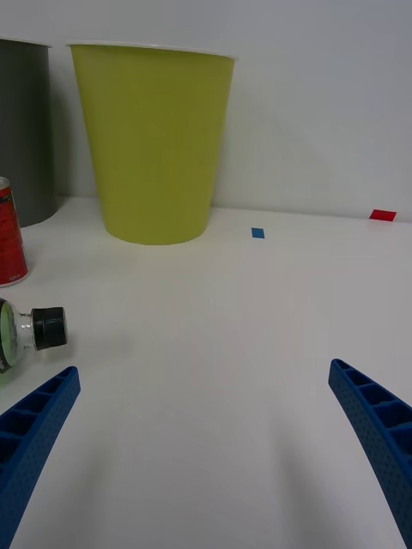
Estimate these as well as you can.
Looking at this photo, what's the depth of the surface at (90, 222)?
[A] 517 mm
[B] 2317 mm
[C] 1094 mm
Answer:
[A]
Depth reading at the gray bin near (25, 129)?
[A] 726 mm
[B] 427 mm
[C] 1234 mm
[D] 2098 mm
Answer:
[B]
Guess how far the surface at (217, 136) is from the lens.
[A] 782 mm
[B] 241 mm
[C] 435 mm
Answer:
[C]
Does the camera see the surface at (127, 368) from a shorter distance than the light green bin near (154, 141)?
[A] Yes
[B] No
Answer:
[A]
